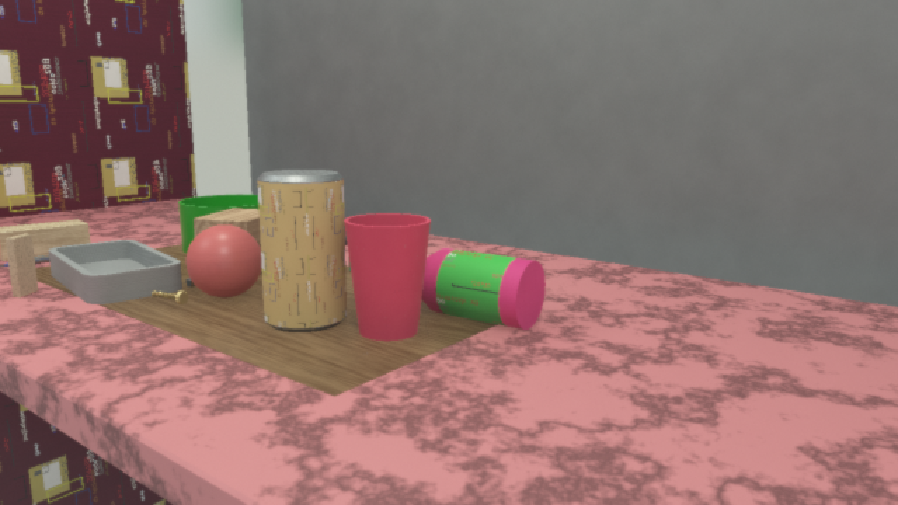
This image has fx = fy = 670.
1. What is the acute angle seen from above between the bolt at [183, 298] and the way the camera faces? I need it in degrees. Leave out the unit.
69
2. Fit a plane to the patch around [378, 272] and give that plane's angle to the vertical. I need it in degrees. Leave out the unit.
6
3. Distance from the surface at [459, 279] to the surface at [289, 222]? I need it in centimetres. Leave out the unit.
13.9
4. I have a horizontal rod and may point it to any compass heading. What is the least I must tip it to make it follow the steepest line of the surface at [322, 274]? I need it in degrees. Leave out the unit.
90
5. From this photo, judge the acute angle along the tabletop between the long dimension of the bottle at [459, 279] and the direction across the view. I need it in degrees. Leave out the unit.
32
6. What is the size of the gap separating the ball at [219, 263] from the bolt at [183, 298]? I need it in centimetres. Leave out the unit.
0.9
